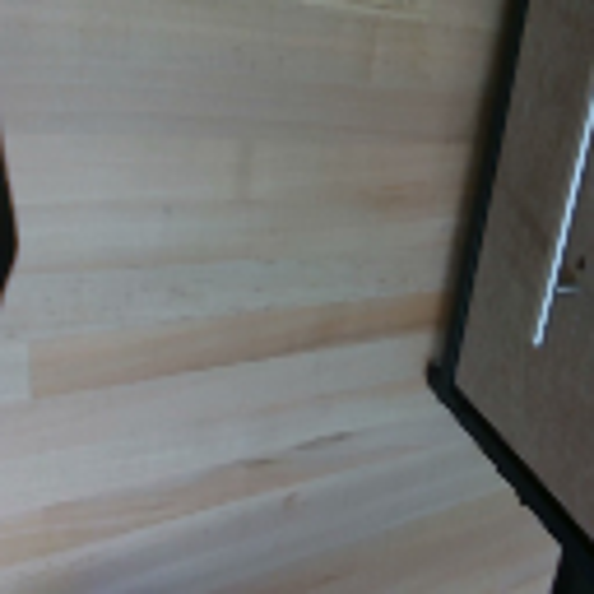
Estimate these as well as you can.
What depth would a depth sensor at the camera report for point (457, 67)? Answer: Estimated at 51.2 cm.
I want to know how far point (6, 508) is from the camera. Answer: Somewhere near 43.9 cm.
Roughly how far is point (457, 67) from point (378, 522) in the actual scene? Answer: My estimate is 36.5 cm.
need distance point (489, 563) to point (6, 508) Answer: Approximately 58.9 cm.
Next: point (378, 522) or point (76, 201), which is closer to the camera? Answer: Point (76, 201) sits closer.
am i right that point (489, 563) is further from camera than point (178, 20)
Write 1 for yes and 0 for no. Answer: 1
